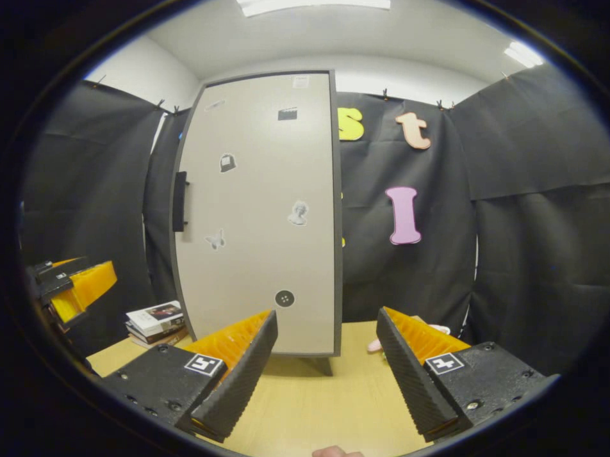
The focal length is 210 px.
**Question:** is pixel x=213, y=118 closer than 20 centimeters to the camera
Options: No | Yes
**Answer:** No

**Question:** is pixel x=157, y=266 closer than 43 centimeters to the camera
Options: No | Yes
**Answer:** No

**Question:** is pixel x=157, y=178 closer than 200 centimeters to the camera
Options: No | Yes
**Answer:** Yes

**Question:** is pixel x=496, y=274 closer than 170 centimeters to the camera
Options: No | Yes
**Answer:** Yes

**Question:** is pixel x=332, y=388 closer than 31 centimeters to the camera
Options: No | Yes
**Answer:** No

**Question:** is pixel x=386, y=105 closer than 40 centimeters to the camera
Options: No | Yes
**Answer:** No

